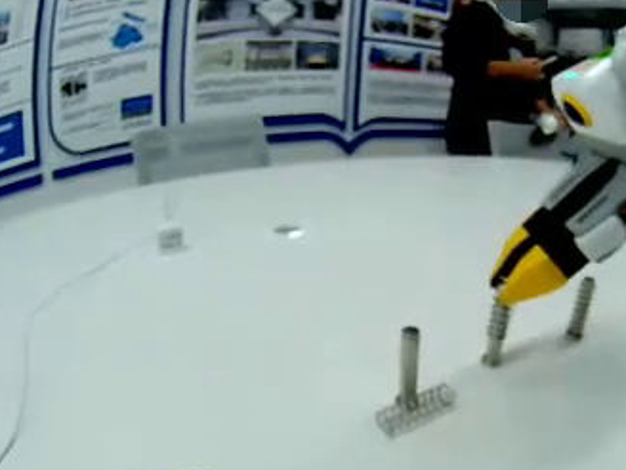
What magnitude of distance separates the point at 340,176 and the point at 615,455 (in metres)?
0.858

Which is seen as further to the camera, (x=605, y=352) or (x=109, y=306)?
(x=109, y=306)

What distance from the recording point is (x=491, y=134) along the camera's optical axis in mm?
1415

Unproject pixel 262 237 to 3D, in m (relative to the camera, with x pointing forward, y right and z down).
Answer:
(0.574, -0.072, 0.003)

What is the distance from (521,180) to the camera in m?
0.973

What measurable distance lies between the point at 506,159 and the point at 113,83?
6.353 feet

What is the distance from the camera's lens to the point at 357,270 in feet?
1.486

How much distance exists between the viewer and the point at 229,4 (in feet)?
6.338

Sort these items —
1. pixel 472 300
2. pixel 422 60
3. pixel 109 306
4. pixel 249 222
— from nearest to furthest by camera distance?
pixel 472 300 < pixel 109 306 < pixel 249 222 < pixel 422 60

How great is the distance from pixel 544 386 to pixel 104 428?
1.056 ft

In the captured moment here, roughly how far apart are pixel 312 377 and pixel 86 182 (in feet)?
7.083

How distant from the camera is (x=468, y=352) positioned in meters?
0.292

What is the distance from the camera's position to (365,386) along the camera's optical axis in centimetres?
26.7

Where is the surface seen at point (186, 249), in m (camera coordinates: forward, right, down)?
(0.551, -0.180, 0.015)

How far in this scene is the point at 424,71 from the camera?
2.414 meters

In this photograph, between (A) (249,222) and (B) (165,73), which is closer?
(A) (249,222)

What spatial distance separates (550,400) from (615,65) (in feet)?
0.745

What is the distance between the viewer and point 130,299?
41.8 cm

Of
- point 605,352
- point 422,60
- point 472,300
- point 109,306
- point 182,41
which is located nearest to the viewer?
point 605,352

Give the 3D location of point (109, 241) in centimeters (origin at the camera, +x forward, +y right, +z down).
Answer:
(61.3, -34.1, 0.0)

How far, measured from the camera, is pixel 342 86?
230.0 cm

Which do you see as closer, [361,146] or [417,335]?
[417,335]

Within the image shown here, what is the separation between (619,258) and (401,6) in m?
2.297
